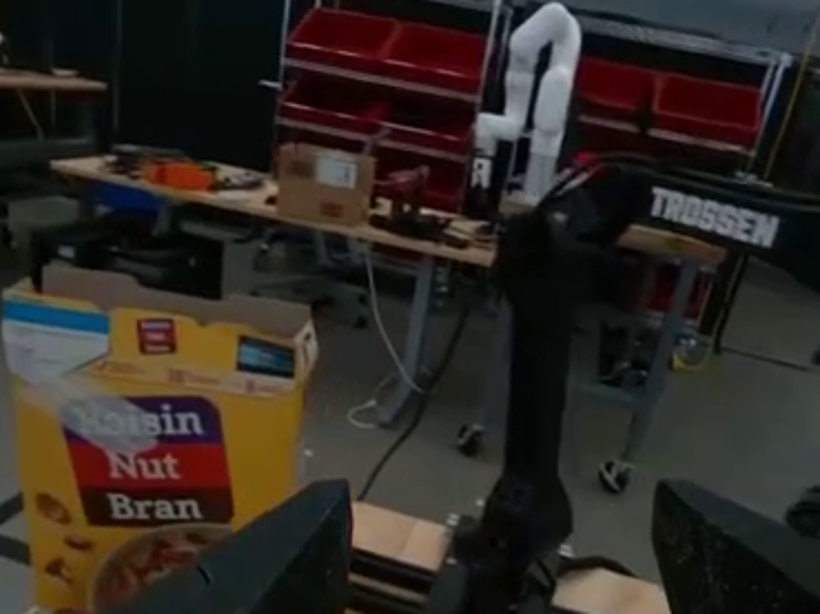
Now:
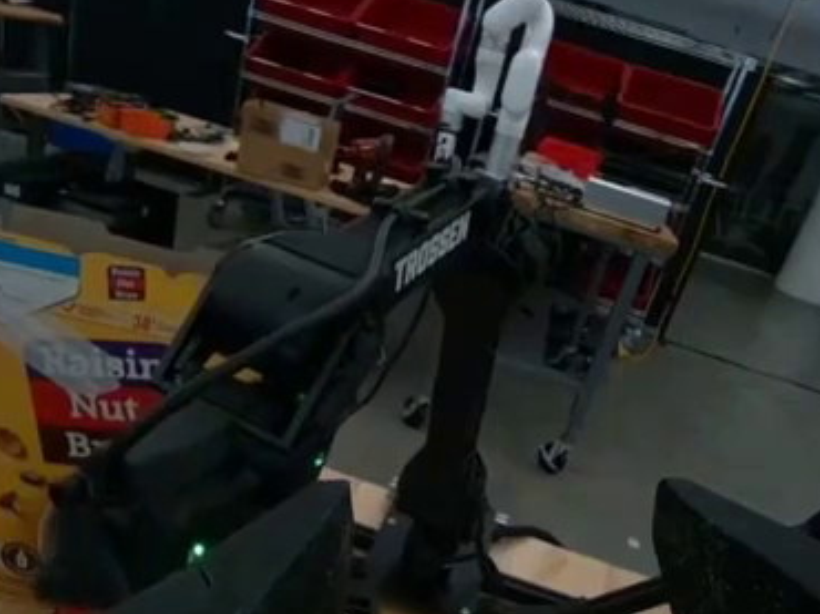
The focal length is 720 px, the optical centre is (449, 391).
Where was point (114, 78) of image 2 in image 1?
[157, 137]
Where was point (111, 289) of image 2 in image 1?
[142, 343]
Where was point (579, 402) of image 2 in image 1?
[638, 418]
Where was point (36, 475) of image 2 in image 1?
[81, 539]
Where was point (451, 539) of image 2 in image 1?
[514, 577]
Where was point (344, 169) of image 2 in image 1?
[382, 203]
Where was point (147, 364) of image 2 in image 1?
[183, 418]
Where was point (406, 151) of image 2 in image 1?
[443, 180]
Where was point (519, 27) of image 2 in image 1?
[547, 46]
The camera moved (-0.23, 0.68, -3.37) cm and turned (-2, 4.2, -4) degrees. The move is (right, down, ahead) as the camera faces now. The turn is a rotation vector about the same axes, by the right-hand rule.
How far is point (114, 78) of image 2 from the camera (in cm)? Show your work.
Same point in image 1: (157, 137)
Lens distortion: small
Without the rotation = (157, 137) rotated by (2, -4.2, 4) degrees = (109, 77)
Shift in x = 109 - 114 = -5 px, too small to triangulate
Depth ≈ 384.6 cm
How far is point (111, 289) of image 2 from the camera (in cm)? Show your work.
Same point in image 1: (142, 343)
Lens distortion: small
Without the rotation = (142, 343) rotated by (2, -4.2, 4) degrees = (82, 292)
Shift in x = 82 - 111 = -29 px
Pixels from centre = 82 - 449 = -367 px
Depth = (focal length × move right - pixels from centre × move ahead) / shift = (720 × (-0.23) - (-367) × (-3.37)) / (-29) = (-165.6 - 1236.79) / (-29) = -1402.39 / (-29) = 48.4 cm
